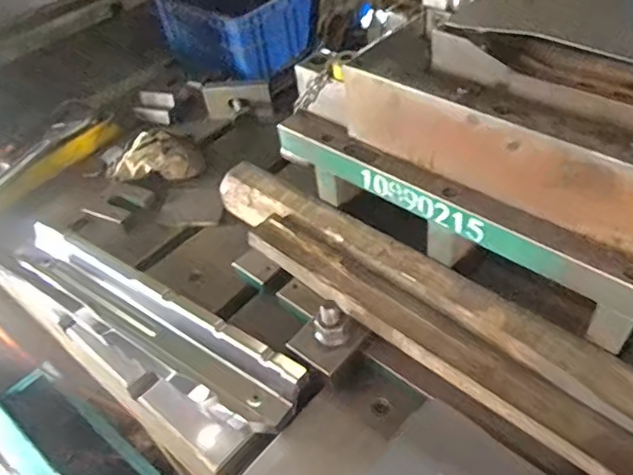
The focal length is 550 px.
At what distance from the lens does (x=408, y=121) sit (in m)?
0.719

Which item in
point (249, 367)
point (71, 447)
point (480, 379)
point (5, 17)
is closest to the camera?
point (480, 379)

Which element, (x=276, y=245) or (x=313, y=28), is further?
(x=313, y=28)

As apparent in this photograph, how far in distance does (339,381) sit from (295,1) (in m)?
0.982

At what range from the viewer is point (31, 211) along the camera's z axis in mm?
1103

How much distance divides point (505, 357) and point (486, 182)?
0.732ft

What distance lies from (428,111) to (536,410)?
1.238ft

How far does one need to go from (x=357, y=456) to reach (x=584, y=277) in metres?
0.360

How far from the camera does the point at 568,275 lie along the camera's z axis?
2.075 feet

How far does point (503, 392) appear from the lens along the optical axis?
643mm

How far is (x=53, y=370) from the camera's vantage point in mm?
1487

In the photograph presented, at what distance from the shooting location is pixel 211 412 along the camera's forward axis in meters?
0.688

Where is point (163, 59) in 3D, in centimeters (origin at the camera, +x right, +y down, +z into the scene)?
(-41.9, -48.6, 153.6)

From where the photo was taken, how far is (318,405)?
2.463 ft

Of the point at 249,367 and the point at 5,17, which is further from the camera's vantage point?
the point at 5,17

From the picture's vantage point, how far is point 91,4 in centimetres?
145.2

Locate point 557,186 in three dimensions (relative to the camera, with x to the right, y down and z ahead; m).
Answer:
(0.277, -0.059, 0.620)

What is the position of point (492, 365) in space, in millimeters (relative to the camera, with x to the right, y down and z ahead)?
(216, 157, 665)

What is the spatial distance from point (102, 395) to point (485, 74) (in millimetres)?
1417

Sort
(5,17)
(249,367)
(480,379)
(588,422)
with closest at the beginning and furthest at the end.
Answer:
(588,422) < (480,379) < (249,367) < (5,17)

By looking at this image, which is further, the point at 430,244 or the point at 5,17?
the point at 5,17

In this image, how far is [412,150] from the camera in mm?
758

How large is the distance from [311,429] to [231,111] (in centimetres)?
81.5
